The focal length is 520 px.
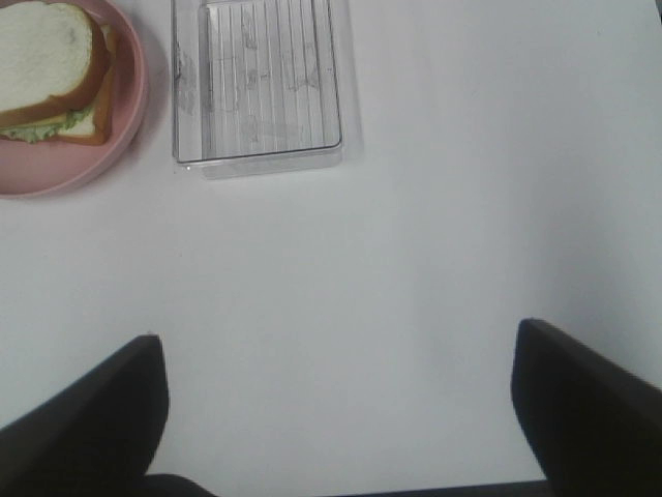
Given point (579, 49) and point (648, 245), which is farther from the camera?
point (579, 49)

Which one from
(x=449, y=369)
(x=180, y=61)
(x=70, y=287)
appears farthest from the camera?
(x=180, y=61)

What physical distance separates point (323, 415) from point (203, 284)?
13.4 centimetres

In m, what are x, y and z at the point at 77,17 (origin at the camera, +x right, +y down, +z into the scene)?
(-0.196, -0.164, 0.403)

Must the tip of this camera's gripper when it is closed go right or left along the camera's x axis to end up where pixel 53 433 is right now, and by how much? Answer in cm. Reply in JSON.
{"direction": "left", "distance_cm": 4.2}

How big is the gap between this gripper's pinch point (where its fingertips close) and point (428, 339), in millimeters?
275

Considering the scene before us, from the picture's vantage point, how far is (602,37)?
42.5 cm

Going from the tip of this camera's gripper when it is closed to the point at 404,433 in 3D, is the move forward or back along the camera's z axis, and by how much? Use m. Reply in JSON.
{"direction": "forward", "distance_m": 0.247}

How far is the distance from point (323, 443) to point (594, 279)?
230mm

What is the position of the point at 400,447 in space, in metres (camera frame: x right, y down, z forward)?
(0.049, 0.153, 0.366)

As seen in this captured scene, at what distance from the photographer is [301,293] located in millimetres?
395

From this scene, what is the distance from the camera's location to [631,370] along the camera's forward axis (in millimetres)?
368

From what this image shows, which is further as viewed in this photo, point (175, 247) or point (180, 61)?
point (180, 61)

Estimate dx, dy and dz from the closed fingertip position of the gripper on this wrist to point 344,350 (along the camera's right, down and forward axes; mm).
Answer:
(10, 58, 263)

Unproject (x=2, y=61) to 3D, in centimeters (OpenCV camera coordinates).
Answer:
(-25.2, -12.9, 40.1)

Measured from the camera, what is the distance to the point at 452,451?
0.36 m

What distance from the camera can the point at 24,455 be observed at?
73 millimetres

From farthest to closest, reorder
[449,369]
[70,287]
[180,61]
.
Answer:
[180,61] → [70,287] → [449,369]

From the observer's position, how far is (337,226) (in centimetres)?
40.5

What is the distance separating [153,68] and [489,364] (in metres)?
0.37

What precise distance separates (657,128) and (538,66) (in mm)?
102

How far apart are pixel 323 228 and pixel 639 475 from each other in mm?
336

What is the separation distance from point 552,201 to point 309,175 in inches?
7.44

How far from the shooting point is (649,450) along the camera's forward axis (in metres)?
0.07

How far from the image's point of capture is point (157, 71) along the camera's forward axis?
1.503 ft

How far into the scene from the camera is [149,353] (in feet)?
0.36

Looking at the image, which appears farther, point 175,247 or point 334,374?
point 175,247
